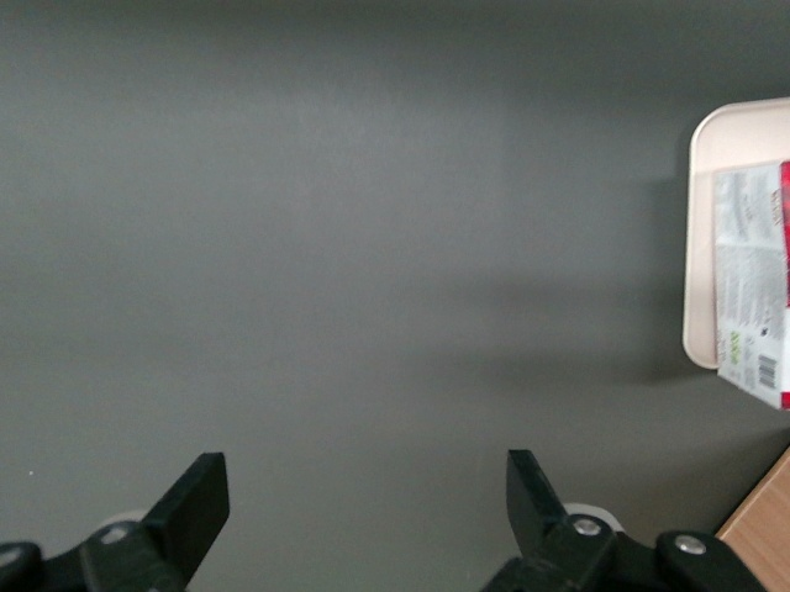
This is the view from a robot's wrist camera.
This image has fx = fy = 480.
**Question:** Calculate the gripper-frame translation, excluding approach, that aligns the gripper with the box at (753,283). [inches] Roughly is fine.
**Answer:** 13 inches right, 1 inch up

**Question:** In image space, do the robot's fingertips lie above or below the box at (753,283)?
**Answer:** below

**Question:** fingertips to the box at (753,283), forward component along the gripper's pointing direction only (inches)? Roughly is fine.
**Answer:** 11 inches

